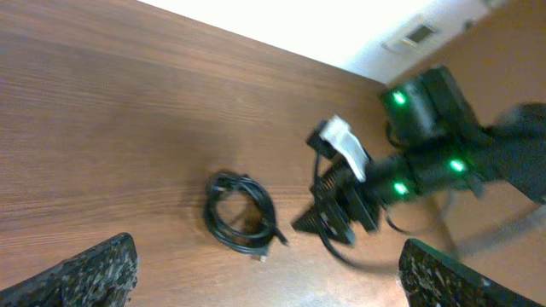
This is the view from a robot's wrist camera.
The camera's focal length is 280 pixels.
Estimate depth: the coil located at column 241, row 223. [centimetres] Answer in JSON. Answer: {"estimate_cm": 46.8}
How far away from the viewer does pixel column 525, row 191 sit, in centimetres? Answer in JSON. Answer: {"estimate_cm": 23.1}
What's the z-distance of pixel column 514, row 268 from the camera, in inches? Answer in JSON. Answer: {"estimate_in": 29.7}
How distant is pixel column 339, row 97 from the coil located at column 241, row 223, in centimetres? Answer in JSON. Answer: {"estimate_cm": 53.0}
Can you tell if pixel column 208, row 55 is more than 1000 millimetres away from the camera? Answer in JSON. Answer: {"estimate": false}
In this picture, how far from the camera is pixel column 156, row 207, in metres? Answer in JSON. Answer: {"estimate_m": 0.398}
